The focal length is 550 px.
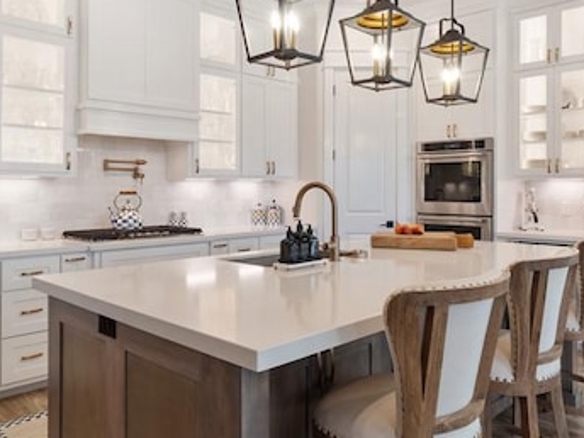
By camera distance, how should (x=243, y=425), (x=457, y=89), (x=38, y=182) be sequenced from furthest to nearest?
(x=38, y=182), (x=457, y=89), (x=243, y=425)

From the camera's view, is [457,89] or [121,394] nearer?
[121,394]

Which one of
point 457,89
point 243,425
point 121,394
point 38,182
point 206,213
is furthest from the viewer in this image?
point 206,213

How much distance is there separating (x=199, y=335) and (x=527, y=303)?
109 cm

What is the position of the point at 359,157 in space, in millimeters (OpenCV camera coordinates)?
(644, -594, 5175)

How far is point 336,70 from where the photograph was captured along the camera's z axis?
16.9 ft

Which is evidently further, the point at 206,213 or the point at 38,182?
the point at 206,213

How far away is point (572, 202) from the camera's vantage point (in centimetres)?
463

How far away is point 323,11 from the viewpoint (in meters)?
4.98

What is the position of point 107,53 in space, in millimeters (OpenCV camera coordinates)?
(-1310, -1182, 3896)

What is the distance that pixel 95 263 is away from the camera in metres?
3.64

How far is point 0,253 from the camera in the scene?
3.24 meters

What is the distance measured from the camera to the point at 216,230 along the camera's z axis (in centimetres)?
489

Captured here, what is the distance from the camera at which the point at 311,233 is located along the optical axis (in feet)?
7.97

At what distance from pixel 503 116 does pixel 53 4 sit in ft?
12.0

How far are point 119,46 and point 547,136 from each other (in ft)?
11.5

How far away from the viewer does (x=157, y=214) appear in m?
4.61

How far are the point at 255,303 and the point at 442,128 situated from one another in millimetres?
3836

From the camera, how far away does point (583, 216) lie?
4.56 m

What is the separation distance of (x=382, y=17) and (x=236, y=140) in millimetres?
2579

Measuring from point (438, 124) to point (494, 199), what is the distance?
2.91 ft

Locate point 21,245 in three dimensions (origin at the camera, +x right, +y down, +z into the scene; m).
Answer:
(-1.71, 0.16, 3.52)

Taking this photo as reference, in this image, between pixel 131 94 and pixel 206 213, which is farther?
pixel 206 213
